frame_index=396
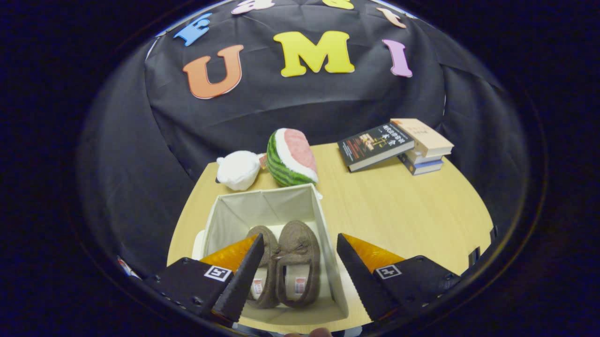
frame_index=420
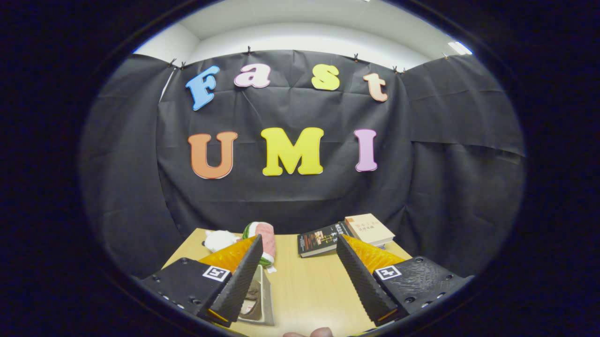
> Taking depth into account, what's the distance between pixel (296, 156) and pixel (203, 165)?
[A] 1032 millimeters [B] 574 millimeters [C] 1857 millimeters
B
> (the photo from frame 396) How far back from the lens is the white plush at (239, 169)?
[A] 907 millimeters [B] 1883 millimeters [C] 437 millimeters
C
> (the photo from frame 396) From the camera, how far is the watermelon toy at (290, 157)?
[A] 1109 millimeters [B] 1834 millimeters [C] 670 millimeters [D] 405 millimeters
D
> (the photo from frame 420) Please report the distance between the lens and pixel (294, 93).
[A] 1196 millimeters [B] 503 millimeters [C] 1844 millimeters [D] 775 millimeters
D
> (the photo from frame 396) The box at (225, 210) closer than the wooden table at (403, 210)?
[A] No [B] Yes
B
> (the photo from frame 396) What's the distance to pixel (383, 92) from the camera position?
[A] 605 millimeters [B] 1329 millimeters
A
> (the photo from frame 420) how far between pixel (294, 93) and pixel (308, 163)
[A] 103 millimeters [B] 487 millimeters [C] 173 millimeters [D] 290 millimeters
B
